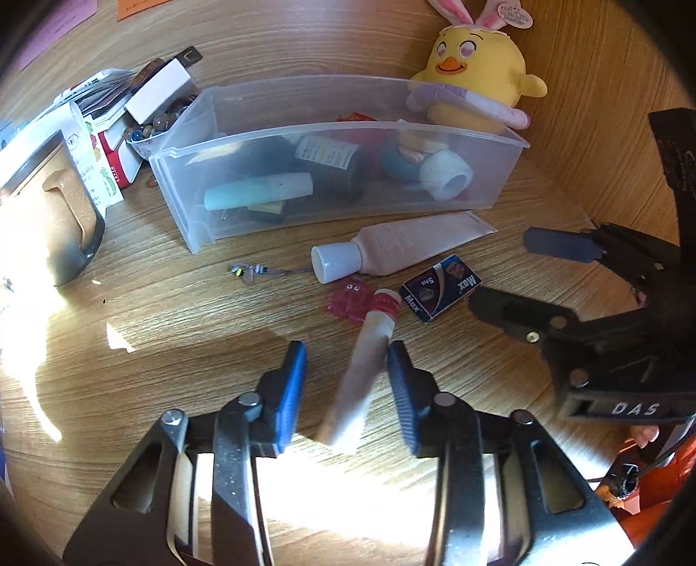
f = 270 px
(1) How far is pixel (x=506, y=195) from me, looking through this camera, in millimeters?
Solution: The depth is 234 mm.
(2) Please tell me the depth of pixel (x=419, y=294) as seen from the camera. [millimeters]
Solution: Looks like 148 mm.
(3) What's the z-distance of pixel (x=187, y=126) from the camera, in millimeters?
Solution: The depth is 139 mm.
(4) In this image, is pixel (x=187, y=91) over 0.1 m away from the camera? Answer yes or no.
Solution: yes
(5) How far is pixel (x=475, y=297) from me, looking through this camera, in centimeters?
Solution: Approximately 11.8 cm.
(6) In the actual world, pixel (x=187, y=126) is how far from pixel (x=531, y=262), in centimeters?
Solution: Looks like 28.1 cm.
